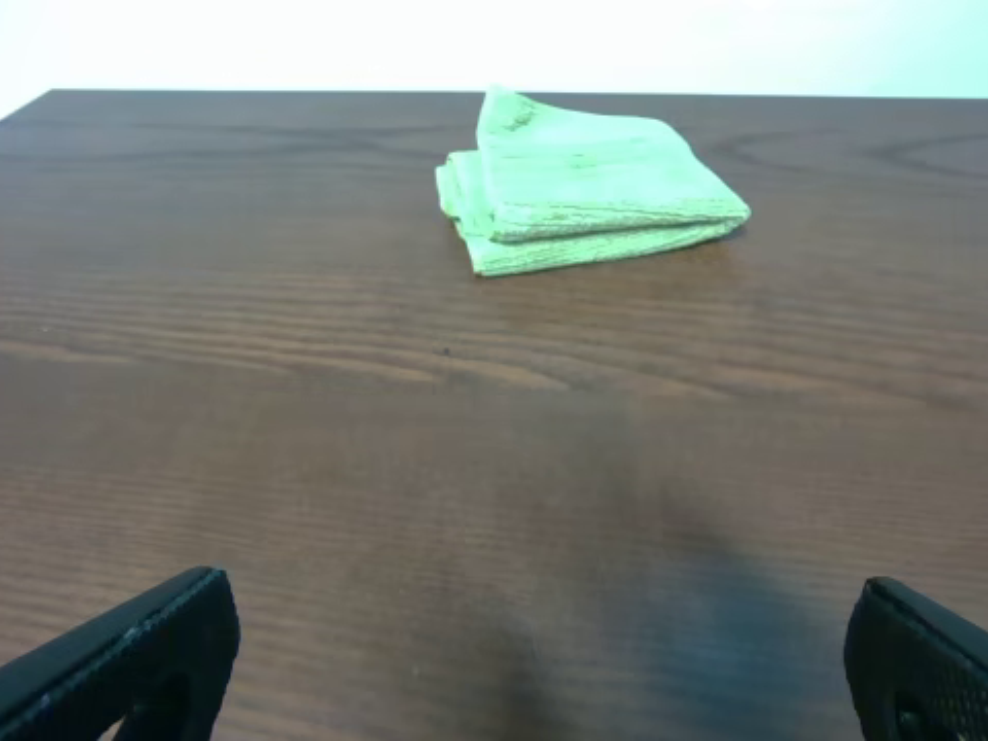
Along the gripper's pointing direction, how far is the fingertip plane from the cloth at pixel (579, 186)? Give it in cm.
31.4
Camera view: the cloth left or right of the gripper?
right
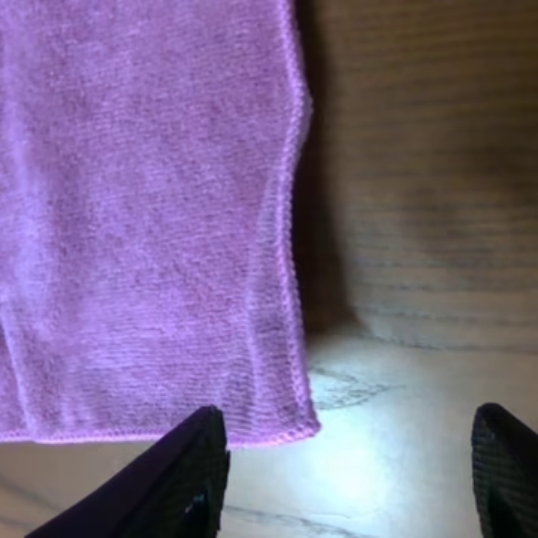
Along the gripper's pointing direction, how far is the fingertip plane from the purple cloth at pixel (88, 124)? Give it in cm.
10.2
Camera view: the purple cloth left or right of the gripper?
left
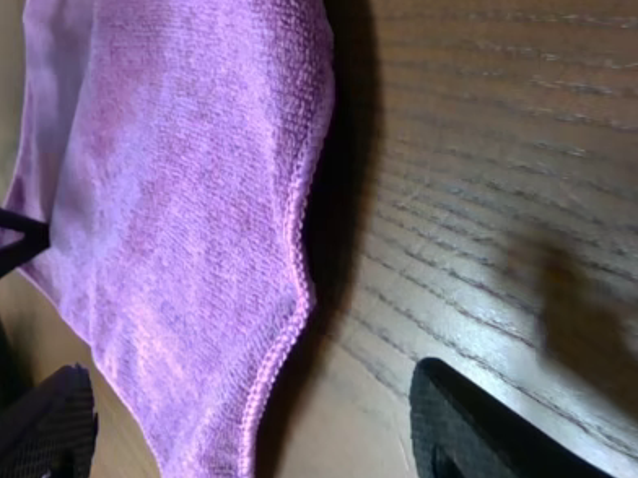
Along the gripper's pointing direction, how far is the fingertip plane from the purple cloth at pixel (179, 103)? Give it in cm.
11.6
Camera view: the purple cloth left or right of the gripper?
left
